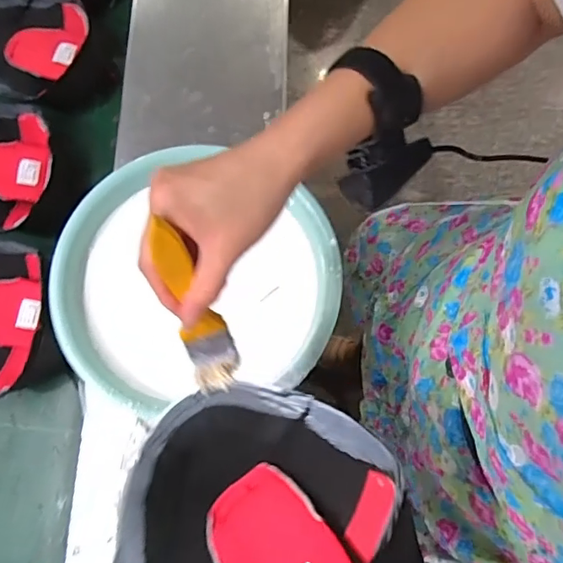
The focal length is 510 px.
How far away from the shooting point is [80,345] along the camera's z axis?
52.5cm

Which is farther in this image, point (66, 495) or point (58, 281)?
point (66, 495)

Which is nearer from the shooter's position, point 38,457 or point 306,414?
point 306,414

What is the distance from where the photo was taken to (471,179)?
1.523m

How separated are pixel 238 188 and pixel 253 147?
30mm

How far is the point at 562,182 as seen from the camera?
0.230 metres

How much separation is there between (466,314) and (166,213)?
205mm

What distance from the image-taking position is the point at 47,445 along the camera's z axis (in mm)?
616

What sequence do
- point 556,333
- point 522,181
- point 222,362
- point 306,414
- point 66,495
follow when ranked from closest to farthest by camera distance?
point 556,333, point 306,414, point 222,362, point 66,495, point 522,181

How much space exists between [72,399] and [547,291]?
1.904 ft

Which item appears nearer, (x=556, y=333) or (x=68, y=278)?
(x=556, y=333)

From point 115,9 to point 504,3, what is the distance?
0.666m

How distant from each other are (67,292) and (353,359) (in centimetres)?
89.9

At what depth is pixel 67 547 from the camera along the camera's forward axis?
0.574m

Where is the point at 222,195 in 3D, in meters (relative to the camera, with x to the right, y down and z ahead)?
(-0.035, -0.050, 0.291)

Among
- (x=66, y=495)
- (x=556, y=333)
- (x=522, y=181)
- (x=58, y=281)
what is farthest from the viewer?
(x=522, y=181)

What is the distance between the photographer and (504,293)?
0.273 meters

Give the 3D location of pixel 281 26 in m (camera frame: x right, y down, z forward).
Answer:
(-0.001, -0.400, 0.791)

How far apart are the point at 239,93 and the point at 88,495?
61.9 centimetres

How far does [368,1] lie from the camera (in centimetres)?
173.6

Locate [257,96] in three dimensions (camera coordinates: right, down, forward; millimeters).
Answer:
(-38, -284, 771)

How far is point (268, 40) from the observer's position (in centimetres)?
76.4

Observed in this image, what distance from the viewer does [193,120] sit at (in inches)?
28.18
